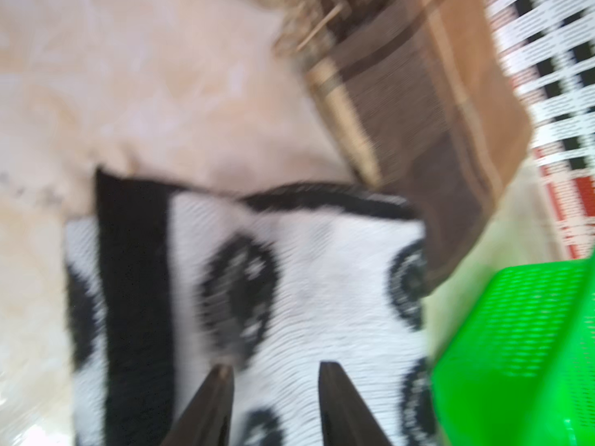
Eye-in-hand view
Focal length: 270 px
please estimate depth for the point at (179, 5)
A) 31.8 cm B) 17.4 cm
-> B) 17.4 cm
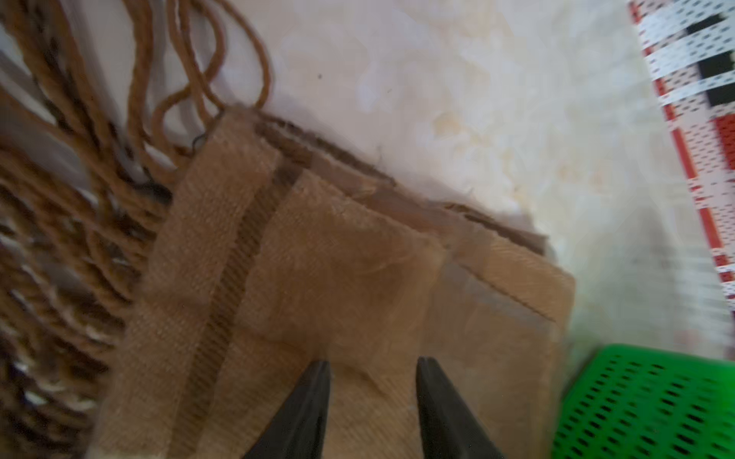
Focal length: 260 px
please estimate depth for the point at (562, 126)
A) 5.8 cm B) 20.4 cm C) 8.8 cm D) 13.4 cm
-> B) 20.4 cm
